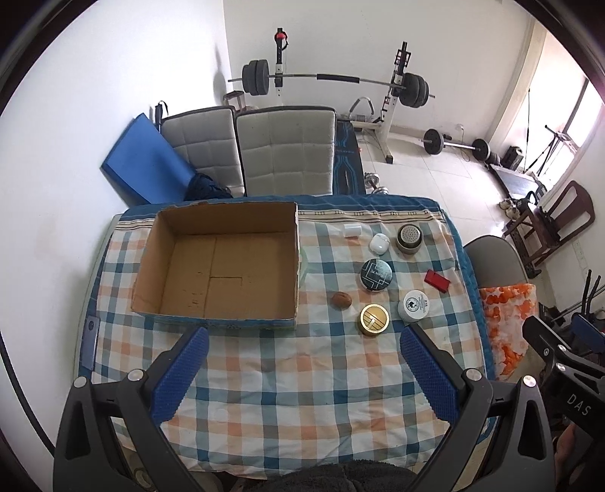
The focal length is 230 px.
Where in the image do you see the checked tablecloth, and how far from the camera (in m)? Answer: [283, 379], 0.414 metres
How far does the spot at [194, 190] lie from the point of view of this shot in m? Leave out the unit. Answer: 0.960
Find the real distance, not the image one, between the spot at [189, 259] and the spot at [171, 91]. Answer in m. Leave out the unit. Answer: 1.018
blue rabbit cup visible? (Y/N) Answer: N.
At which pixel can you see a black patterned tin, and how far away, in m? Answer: [376, 274], 0.509 metres
